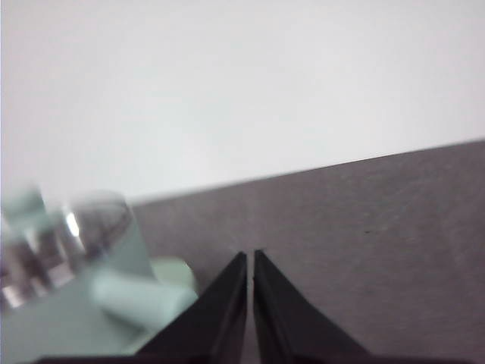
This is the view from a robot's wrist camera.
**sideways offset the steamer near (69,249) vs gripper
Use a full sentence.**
The TCP must translate sideways to align with the steamer near (69,249), by 16 centimeters to the left.

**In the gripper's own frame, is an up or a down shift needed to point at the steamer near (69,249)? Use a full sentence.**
In gripper coordinates, pointing straight at the steamer near (69,249) requires the gripper to move down.

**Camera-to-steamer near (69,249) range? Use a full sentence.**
The camera depth at the steamer near (69,249) is 30 centimeters.

